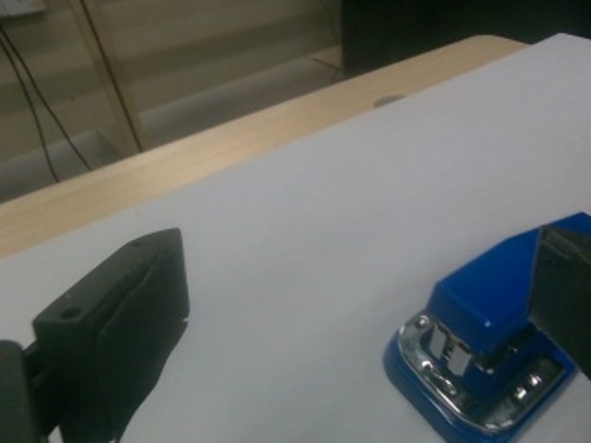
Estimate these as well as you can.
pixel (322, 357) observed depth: 17.7 centimetres
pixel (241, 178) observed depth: 28.3 centimetres
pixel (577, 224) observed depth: 17.4 centimetres
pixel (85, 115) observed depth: 124.1 centimetres
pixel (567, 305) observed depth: 7.7 centimetres
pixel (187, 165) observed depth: 34.3 centimetres
